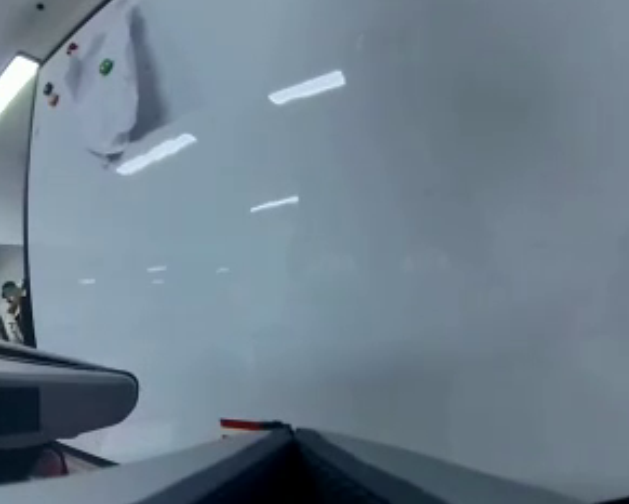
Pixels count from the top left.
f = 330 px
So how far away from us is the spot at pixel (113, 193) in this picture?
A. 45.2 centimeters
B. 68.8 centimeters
A

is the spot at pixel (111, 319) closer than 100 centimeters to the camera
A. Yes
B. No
A

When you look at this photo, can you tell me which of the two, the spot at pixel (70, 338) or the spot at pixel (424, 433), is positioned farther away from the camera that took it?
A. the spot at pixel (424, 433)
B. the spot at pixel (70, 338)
B

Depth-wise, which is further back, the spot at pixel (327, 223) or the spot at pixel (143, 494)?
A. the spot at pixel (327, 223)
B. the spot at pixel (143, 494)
A

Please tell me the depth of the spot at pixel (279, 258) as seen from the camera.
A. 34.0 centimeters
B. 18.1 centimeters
A

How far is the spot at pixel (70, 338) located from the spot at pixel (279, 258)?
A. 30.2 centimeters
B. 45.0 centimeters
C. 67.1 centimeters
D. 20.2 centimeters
B

